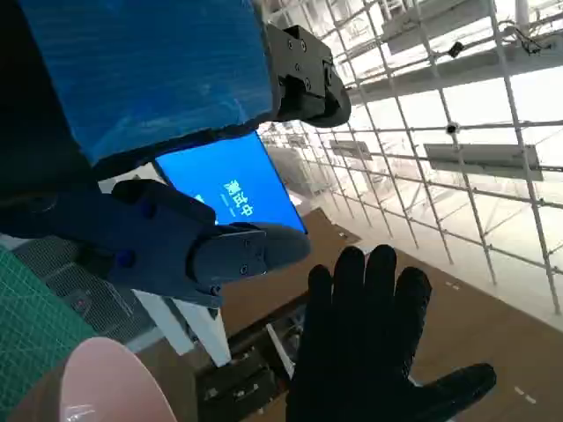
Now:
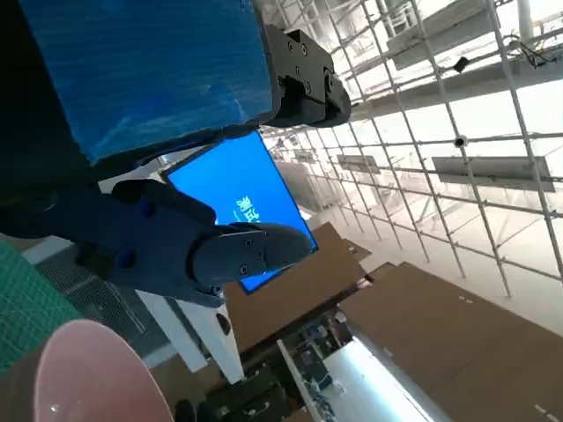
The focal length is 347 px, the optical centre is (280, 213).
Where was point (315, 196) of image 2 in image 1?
[307, 182]
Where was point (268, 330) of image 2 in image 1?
[257, 315]
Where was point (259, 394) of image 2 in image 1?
[248, 376]
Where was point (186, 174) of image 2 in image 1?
[175, 160]
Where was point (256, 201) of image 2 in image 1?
[245, 185]
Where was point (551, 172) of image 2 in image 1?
[540, 161]
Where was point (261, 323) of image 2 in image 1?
[250, 307]
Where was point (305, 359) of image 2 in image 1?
[293, 342]
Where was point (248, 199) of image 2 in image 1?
[236, 183]
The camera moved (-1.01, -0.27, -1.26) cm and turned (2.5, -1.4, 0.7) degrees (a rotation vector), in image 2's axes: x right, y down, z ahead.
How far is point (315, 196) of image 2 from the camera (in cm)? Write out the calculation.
Same point in image 1: (307, 182)
Lens distortion: small
Without the rotation = (307, 182) rotated by (-2.5, 1.4, -0.7) degrees = (315, 197)
Disparity in y = 197 - 196 = 1 px, too small to triangulate
Depth by eye: about 569.5 cm
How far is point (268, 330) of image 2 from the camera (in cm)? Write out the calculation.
Same point in image 1: (257, 315)
Lens distortion: small
Without the rotation = (257, 315) rotated by (-2.5, 1.4, -0.7) degrees = (267, 332)
Disparity in y = 332 - 330 = 2 px, too small to triangulate
Depth by eye: about 348.6 cm
